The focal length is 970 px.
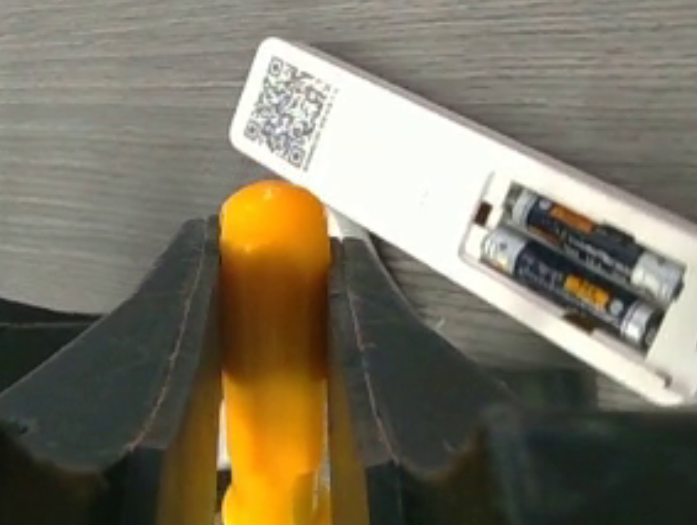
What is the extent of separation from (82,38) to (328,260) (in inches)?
10.74

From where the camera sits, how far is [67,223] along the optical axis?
1.207 ft

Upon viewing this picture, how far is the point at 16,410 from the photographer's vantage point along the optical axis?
0.078 meters

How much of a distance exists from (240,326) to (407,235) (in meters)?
0.115

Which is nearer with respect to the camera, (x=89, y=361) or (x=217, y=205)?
(x=89, y=361)

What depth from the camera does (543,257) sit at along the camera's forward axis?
0.729 ft

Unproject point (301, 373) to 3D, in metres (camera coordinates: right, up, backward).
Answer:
(-0.007, -0.015, -0.141)

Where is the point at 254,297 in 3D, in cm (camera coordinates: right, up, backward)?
(-1.3, -0.4, -13.1)

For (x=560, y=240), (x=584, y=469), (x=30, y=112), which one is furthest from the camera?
(x=30, y=112)

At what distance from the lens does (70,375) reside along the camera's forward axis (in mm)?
88

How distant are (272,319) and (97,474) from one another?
0.085m

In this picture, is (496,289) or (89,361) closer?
(89,361)

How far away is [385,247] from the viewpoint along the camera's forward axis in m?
0.274

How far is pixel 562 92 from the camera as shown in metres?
0.239

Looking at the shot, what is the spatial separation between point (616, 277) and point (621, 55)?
56 mm

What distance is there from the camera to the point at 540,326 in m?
0.223

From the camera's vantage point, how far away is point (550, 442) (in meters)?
0.034

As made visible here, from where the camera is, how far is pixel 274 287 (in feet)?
0.428

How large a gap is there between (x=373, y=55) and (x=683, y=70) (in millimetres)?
90

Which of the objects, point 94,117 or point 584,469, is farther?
point 94,117

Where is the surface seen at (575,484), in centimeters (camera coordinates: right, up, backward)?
(0.7, -0.7, -3.4)

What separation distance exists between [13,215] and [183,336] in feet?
1.045

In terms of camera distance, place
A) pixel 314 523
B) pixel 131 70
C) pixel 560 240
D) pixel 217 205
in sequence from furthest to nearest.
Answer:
1. pixel 131 70
2. pixel 217 205
3. pixel 560 240
4. pixel 314 523
